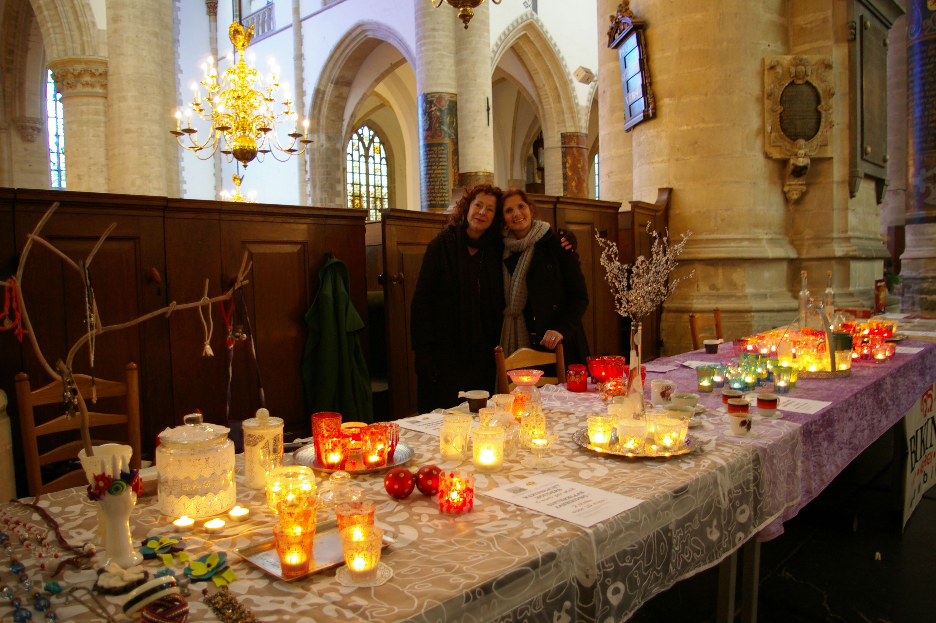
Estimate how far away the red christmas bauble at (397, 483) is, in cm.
135.6
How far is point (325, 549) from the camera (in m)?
1.087
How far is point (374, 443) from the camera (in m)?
1.566
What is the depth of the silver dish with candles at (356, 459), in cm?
161.2
